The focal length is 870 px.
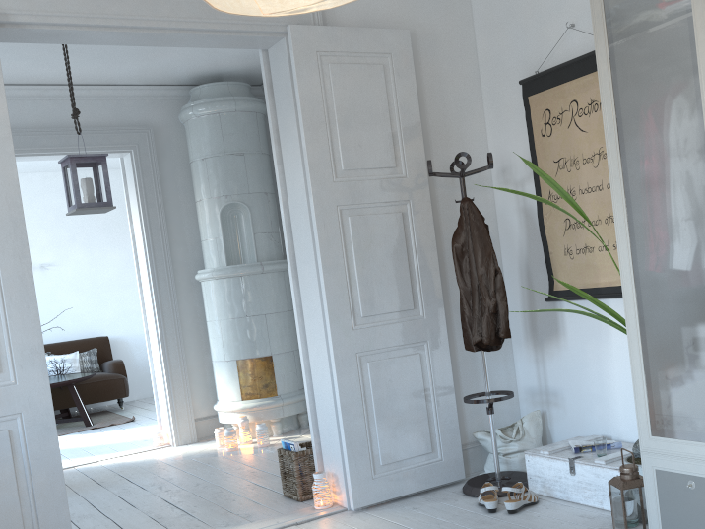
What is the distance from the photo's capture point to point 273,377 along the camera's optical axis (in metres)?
6.69

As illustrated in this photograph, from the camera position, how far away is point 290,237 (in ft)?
14.8

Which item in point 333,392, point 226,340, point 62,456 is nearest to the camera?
point 333,392

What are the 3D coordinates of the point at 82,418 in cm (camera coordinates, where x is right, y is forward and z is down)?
(-269, 882, 154)

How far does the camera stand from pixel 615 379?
4098 millimetres

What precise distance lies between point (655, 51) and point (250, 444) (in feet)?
12.9

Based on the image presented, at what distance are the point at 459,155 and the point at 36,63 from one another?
131 inches

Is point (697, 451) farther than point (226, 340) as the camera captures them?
No

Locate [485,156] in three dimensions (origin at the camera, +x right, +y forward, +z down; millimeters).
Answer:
(732, 4791, -591)

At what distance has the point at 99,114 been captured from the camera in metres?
6.88

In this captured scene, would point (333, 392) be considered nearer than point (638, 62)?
Yes

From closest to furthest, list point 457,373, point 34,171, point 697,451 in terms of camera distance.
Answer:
point 697,451
point 457,373
point 34,171

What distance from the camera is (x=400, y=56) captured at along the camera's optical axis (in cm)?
448

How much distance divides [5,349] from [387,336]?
1735 mm

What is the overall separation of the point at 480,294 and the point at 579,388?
0.74m

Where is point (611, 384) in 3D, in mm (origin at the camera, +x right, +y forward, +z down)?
(1255, 4127, 579)

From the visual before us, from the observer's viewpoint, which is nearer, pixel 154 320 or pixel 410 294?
pixel 410 294

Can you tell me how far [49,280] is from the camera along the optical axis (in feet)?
34.2

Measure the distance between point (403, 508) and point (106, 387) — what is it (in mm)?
6262

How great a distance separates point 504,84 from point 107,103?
352cm

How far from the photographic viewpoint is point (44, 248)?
34.3ft

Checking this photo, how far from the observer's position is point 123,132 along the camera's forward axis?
6.90 meters

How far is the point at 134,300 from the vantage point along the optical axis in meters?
10.9
